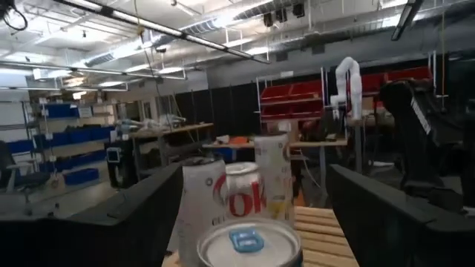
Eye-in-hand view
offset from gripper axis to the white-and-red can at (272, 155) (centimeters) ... 4.0 to the right; 9.8 down
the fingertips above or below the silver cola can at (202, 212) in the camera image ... above
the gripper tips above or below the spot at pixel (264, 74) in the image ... below
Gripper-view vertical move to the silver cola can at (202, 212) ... down
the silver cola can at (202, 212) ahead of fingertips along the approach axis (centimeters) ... 8.6
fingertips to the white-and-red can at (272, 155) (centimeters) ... 26.1
